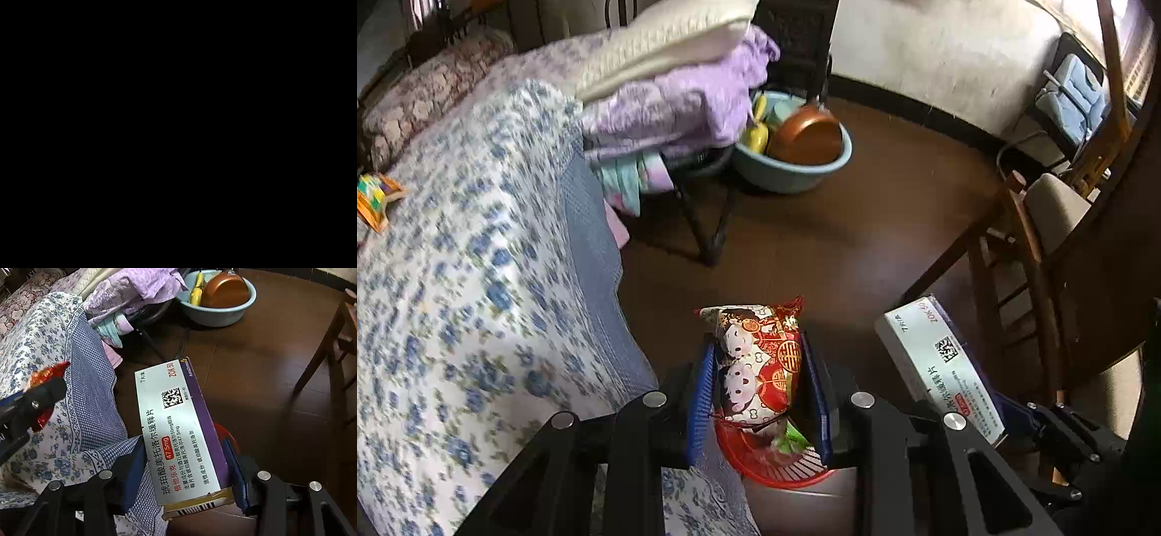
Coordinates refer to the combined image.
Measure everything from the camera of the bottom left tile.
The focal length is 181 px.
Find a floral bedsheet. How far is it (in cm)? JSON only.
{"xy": [46, 353], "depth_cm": 28.0}
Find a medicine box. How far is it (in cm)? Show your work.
Location: (182, 439)
Endpoints: (145, 445), (215, 429)
Apparent span = √((215 - 145)² + (445 - 429)²) = 72 px
Real span ≈ 4.3 cm
Distance from the camera = focal length · real span / apparent span = 181 · 4.3 / 72 = 10.8 cm
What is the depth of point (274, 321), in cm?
79.1
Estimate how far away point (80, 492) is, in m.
0.064
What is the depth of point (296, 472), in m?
0.489
